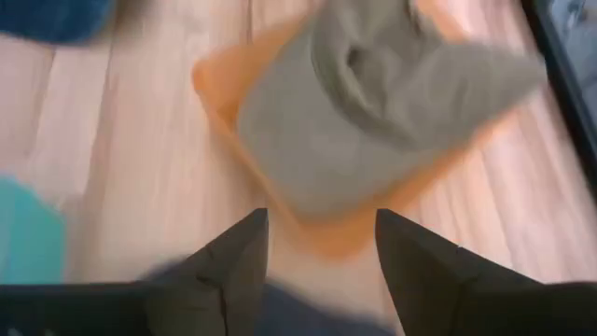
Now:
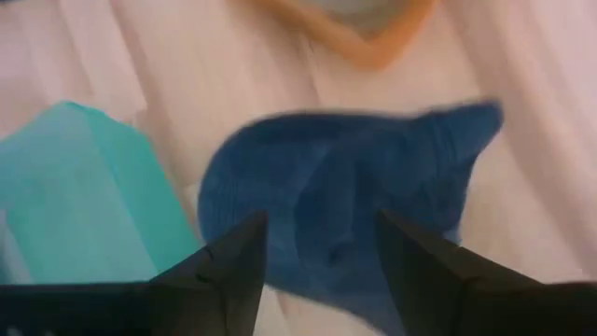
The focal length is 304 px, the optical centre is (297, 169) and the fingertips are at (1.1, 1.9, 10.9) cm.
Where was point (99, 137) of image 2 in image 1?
[18, 210]
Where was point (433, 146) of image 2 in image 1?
out of view
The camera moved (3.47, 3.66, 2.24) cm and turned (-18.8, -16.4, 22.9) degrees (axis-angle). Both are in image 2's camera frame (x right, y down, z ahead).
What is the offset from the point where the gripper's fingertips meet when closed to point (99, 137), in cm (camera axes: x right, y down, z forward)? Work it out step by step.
Same point in image 1: (18, 210)
Lens distortion: small
Corrected for the turn = (18, 210) rotated by (18.8, 16.4, -22.9) degrees = (164, 183)
Parallax in x = 164 − 99 = 65 px
Pixels from centre = 164 − 297 = -133 px
Depth = (focal length × move right − pixels from centre × move ahead) ÷ parallax = (304 × 3.47 − (-133) × 2.24) ÷ 65 = (1054.88 − (-297.92)) ÷ 65 = 1352.8 ÷ 65 = 20.8 cm
Right of the camera ≈ -13.7 cm
Down from the camera ≈ -2.2 cm
Offset = (right, down, depth) − fingertips = (-13.7, -2.2, 20.8) − (1.1, 1.9, 10.9) = (-14.8, -4.1, 9.9) cm
If I closed now, would that point be between the fingertips? no
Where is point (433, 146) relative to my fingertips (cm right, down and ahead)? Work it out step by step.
Same point in image 1: out of view, so can't triangulate
Depth ≈ 17.2 cm
Right of the camera = (x − centre x) × depth ÷ focal length = (433 − 297) × 17.2 ÷ 304 = 7.7 cm
Down from the camera = (y − centre y) × depth ÷ focal length = (146 − 169) × 17.2 ÷ 304 = -1.3 cm
Offset = (right, down, depth) − fingertips = (7.7, -1.3, 17.2) − (1.1, 1.9, 10.9) = (6.6, -3.2, 6.3) cm
If I closed now, would that point be between the fingertips? no
